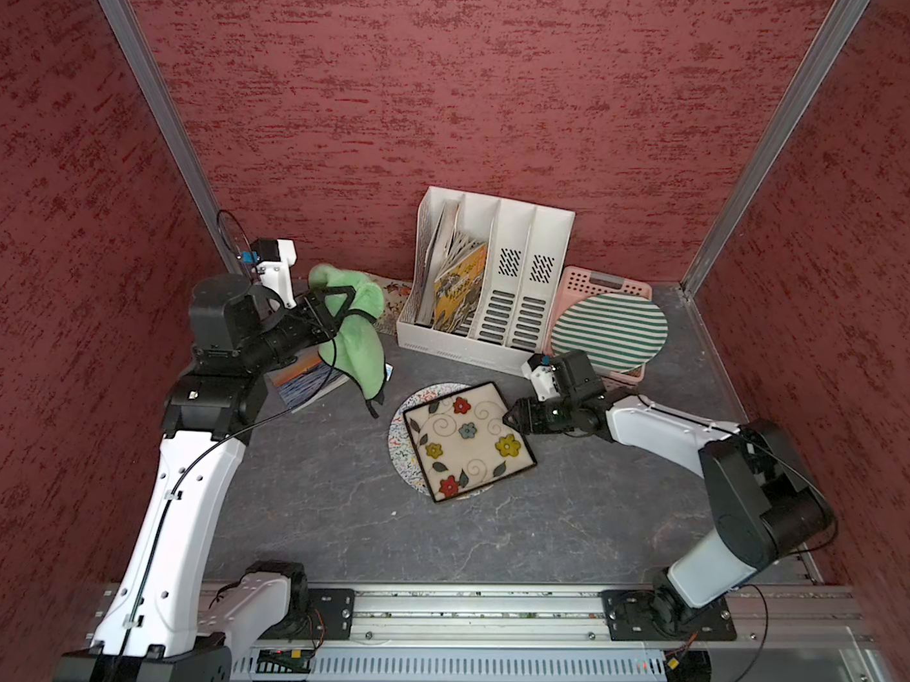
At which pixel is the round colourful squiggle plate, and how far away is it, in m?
(404, 453), 0.925 m
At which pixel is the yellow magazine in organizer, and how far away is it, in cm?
(455, 291), 101.1 cm
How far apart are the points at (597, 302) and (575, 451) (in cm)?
39.5
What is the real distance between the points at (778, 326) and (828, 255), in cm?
17.7
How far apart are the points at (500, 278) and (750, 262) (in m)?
0.56
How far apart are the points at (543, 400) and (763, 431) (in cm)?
39.1
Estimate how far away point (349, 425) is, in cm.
97.5
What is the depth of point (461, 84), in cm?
87.0
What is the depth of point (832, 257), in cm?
81.8
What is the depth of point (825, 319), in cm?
83.3
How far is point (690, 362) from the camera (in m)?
1.08
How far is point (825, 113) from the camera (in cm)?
84.1
